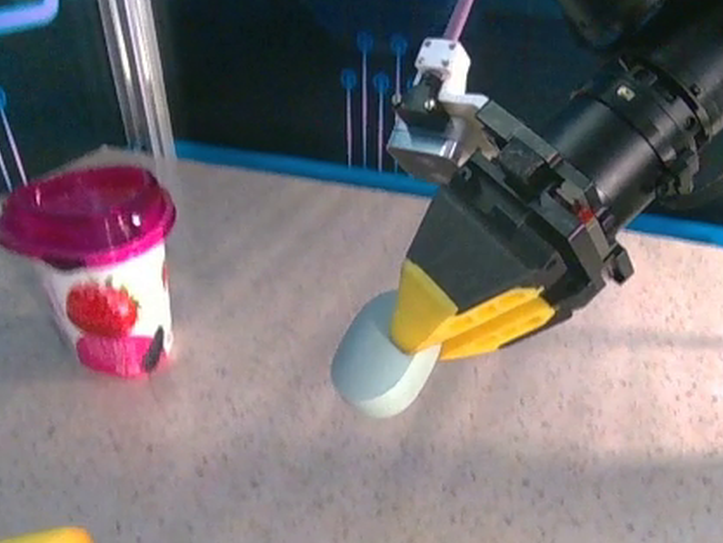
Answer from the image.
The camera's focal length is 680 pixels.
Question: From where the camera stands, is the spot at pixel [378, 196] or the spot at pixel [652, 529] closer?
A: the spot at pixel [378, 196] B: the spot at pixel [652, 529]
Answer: B

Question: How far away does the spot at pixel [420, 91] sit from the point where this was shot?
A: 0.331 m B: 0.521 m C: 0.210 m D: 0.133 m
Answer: A

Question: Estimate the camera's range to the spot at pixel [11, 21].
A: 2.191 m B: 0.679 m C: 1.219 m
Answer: B

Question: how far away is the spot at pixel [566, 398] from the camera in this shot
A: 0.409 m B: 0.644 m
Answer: A

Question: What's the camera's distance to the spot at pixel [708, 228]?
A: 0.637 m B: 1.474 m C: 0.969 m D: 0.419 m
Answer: A

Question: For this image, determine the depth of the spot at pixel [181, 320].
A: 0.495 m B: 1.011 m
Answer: A

